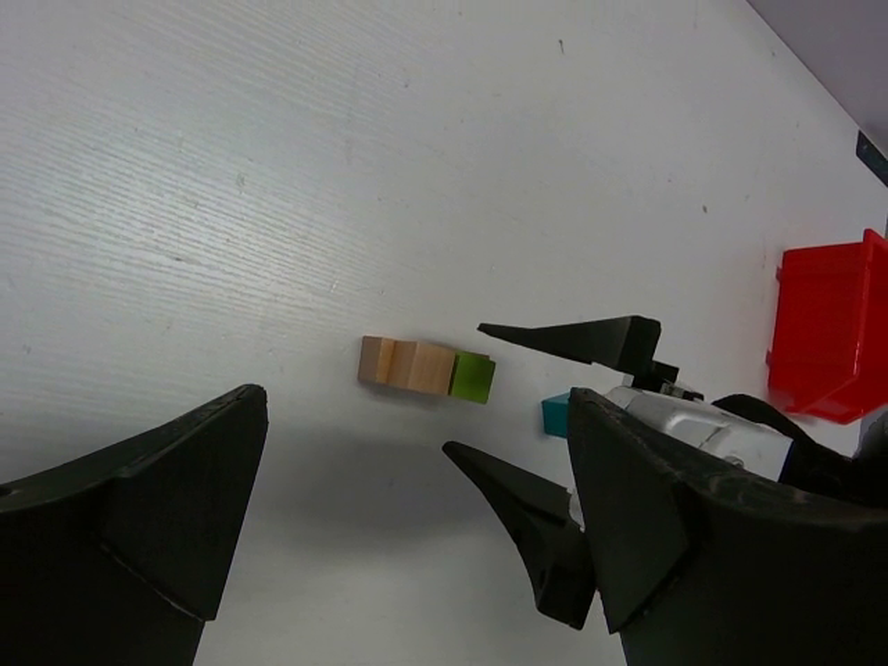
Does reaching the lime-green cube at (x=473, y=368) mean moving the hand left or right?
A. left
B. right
B.
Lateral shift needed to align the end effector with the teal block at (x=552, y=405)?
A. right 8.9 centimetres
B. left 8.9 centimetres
A.
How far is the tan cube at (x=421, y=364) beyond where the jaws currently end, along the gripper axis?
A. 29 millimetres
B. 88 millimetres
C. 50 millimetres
B.
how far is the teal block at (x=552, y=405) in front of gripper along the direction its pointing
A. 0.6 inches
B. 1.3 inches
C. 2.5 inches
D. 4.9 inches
D.
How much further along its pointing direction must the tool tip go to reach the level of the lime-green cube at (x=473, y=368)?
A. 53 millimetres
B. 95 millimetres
B.
